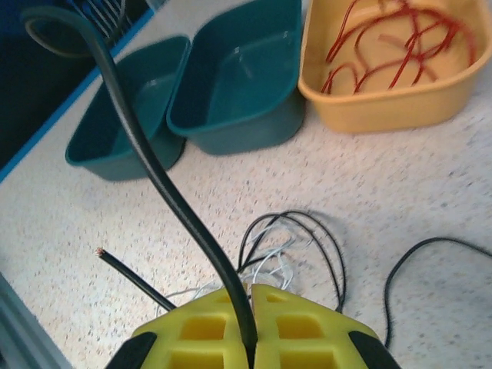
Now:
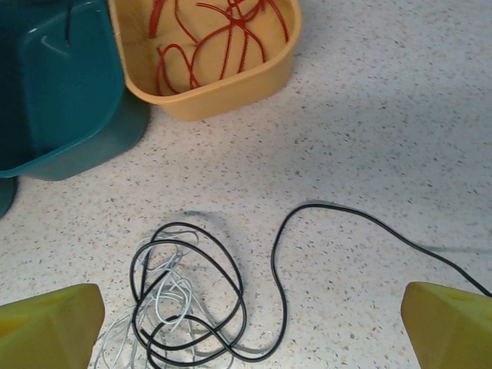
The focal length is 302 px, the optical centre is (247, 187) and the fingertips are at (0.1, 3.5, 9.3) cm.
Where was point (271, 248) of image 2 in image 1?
[389, 272]
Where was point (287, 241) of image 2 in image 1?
[412, 270]
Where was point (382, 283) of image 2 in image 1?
out of view
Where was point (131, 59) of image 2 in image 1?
[306, 71]
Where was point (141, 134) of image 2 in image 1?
[292, 135]
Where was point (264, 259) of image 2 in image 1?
[378, 280]
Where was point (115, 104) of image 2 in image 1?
[284, 95]
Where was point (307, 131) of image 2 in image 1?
[468, 168]
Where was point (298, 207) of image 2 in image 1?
[434, 239]
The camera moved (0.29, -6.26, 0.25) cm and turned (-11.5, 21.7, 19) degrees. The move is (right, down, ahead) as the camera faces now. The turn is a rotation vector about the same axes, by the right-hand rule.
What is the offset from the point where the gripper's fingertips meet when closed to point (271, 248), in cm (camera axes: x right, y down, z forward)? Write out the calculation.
In image 1: (389, 272)
Lens distortion: small
Without the rotation = (389, 272) rotated by (11.5, -21.7, -19) degrees = (273, 178)
Parallax in y = 178 - 248 = -70 px
Pixels from centre = 178 - 187 = -9 px
Depth = (focal length × move down - pixels from centre × move ahead) / parallax = (302 × (-6.26) - (-9) × 0.25) / (-70) = (-1890.52 - (-2.25)) / (-70) = -1888.27 / (-70) = 27.0 cm
Right of the camera = (x - centre x) × depth / focal length = (271 - 247) × 27.0 / 302 = 2.1 cm
Down from the camera = (y - centre y) × depth / focal length = (248 - 187) × 27.0 / 302 = 5.5 cm
Offset = (right, down, depth) - fingertips = (2.1, 5.5, 27.0) - (0.1, 3.5, 9.3) = (2.0, 2.0, 17.7) cm
Would the fingertips close on that exact spot? no
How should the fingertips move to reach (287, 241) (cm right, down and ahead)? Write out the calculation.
In image 1: (412, 270)
Lens distortion: small
Without the rotation = (412, 270) rotated by (11.5, -21.7, -19) degrees = (289, 169)
Parallax in y = 169 - 241 = -72 px
Pixels from centre = 169 - 187 = -18 px
Depth = (focal length × move down - pixels from centre × move ahead) / parallax = (302 × (-6.26) - (-18) × 0.25) / (-72) = (-1890.52 - (-4.5)) / (-72) = -1886.02 / (-72) = 26.2 cm
Right of the camera = (x - centre x) × depth / focal length = (287 - 247) × 26.2 / 302 = 3.5 cm
Down from the camera = (y - centre y) × depth / focal length = (241 - 187) × 26.2 / 302 = 4.7 cm
Offset = (right, down, depth) - fingertips = (3.5, 4.7, 26.2) - (0.1, 3.5, 9.3) = (3.4, 1.2, 16.9) cm
Would the fingertips close on that exact spot? no
